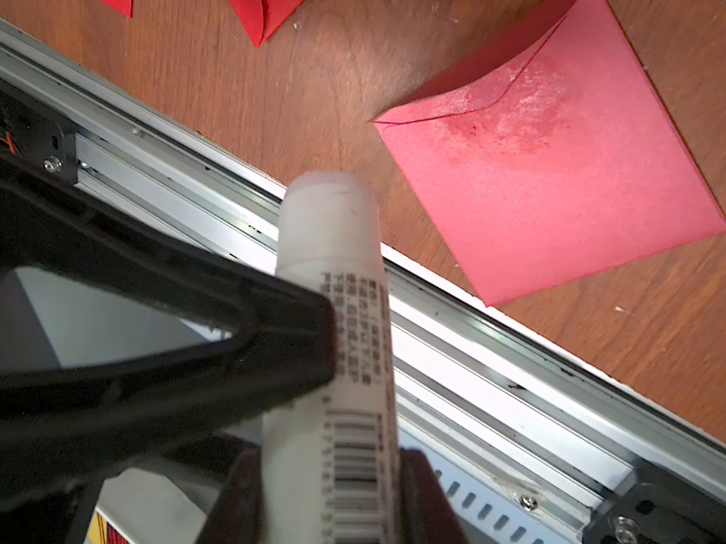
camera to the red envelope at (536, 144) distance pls ~210 mm
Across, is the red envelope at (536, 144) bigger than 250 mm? nope
